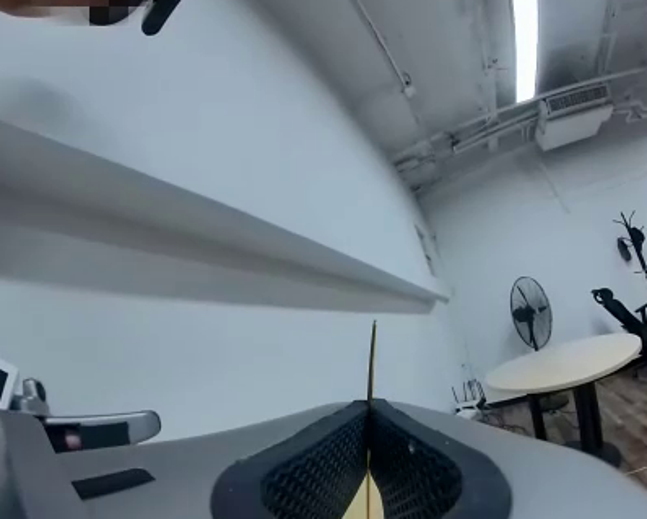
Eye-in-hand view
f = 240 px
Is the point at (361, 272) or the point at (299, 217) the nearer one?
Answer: the point at (299, 217)
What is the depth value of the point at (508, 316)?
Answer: approx. 7.6 feet
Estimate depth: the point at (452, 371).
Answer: approx. 7.3 feet
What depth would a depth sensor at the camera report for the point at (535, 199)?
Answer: approx. 7.7 feet
